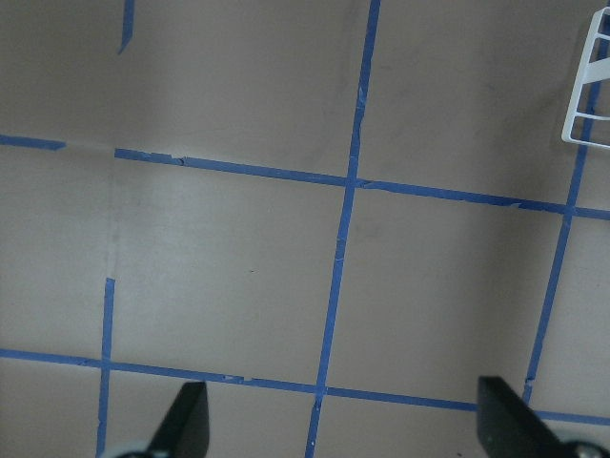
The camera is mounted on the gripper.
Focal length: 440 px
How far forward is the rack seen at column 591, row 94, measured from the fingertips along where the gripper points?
31.3 centimetres

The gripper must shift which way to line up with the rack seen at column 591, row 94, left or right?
Right

